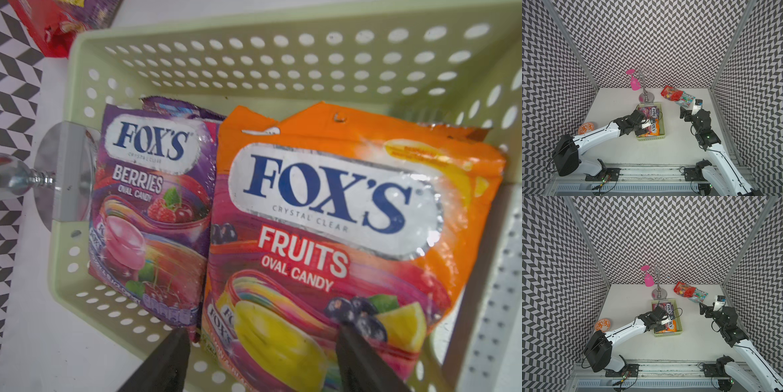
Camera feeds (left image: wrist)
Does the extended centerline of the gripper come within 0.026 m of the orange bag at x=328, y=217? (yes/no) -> No
